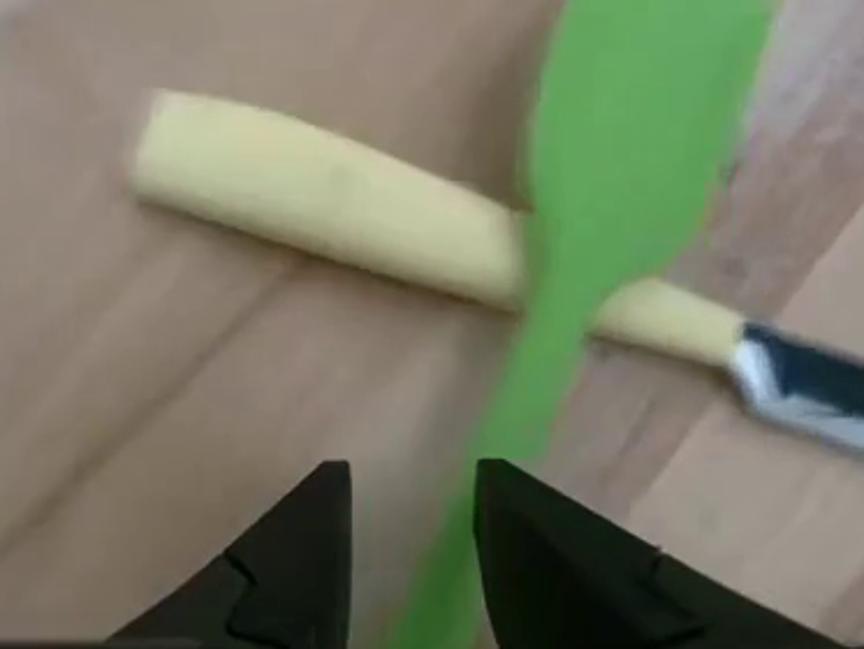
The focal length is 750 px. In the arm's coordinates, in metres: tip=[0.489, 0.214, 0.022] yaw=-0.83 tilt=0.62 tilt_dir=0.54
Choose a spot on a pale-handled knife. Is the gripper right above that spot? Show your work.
Pale-handled knife: at (237, 163)
Going straight down, the gripper lands at: (405, 485)
Error right in the picture ≈ -0.027 m
Error up in the picture ≈ 0.043 m
Picture right, in the arm's axes = (cos(yaw), sin(yaw)) = (cos(-0.83), sin(-0.83)) = (0.675, -0.738)
Picture up, in the arm's axes = (-sin(yaw), cos(yaw)) = (0.738, 0.675)
Move = error right * picture right + error up * picture up = -0.027 * (0.675, -0.738) + 0.043 * (0.738, 0.675) = (0.014, 0.049) m
New position = tip + move = (0.489, 0.214) + (0.014, 0.049) = (0.503, 0.263) m
Length of the move = sqrt(0.014^2 + 0.049^2) = 0.051 m
Lined up (within 0.02 m)? 0.051 >= 0.02, so no
